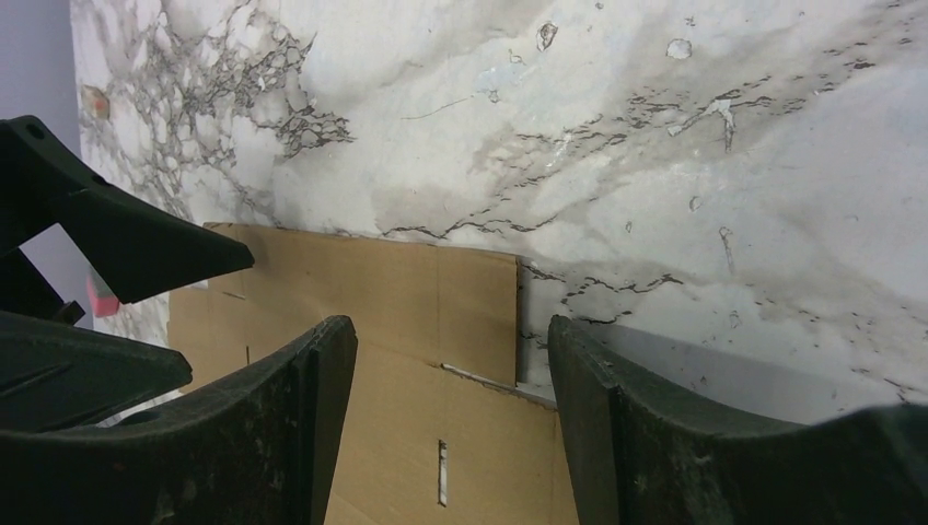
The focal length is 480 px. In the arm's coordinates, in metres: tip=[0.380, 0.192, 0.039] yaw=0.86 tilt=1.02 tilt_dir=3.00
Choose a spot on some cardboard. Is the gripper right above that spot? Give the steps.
Cardboard: pixel (427, 295)
Going straight down, the gripper lands at: (498, 315)
Gap right in the picture ≈ -0.037 m
Gap up in the picture ≈ 0.004 m
Picture right, in the arm's axes = (cos(yaw), sin(yaw)) = (cos(0.86), sin(0.86)) = (0.652, 0.758)
Picture up, in the arm's axes = (-sin(yaw), cos(yaw)) = (-0.758, 0.652)
Move = gap right × picture right + gap up × picture up = -0.037 × (0.652, 0.758) + 0.004 × (-0.758, 0.652) = (-0.027, -0.025) m
Goal = tip + move = (0.380, 0.192) + (-0.027, -0.025) = (0.353, 0.167) m
Distance to move = √((-0.027)² + (-0.025)²) = 0.037 m
Lined up (within 0.02 m)? 0.037 ≥ 0.02, so no
